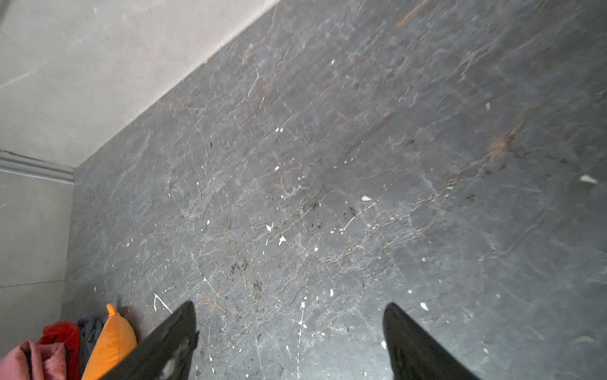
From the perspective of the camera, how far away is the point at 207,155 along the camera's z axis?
1.175 feet

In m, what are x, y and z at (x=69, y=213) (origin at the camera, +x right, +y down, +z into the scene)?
(-0.636, 0.061, 0.613)

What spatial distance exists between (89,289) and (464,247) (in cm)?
64.9

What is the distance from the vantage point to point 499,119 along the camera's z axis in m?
0.19

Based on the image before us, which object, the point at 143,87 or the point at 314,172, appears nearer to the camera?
the point at 314,172

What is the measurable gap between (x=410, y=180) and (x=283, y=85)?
211 millimetres

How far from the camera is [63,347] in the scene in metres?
0.35

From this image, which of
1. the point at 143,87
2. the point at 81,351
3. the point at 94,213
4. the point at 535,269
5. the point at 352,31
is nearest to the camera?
the point at 535,269

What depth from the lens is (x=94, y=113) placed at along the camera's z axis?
489mm

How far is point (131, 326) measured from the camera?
36.4 centimetres

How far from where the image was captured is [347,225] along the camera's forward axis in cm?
23.4

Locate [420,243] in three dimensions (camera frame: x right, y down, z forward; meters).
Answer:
(0.124, 0.047, 0.201)

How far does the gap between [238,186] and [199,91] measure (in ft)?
0.70

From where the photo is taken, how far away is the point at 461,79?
21.1 cm

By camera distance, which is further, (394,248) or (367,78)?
(367,78)

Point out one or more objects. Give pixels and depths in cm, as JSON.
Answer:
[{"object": "bright red t-shirt", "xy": [62, 332], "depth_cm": 37.0}]

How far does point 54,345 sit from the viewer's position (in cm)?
35.2

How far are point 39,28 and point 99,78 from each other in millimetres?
94
